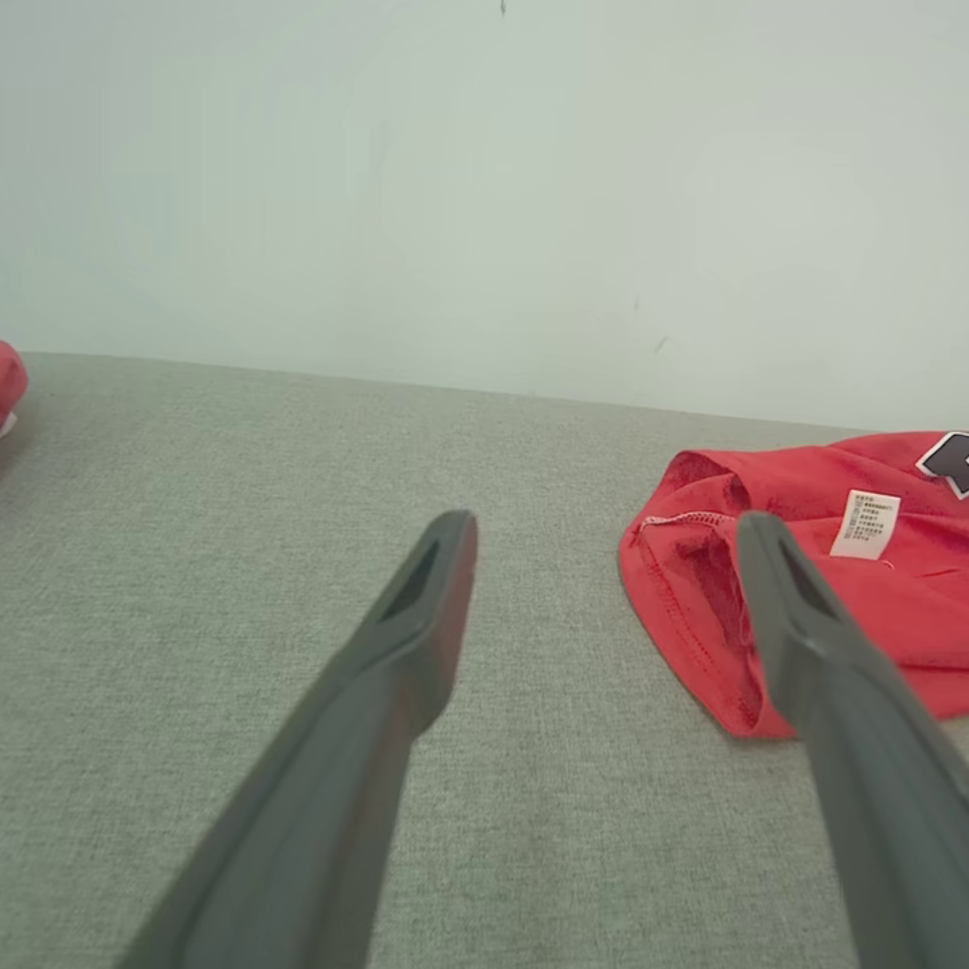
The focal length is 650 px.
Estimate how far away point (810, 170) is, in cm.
59.1
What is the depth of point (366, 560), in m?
0.27
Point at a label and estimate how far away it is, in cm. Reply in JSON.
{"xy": [872, 509], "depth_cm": 28.4}
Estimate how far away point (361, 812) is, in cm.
6.6
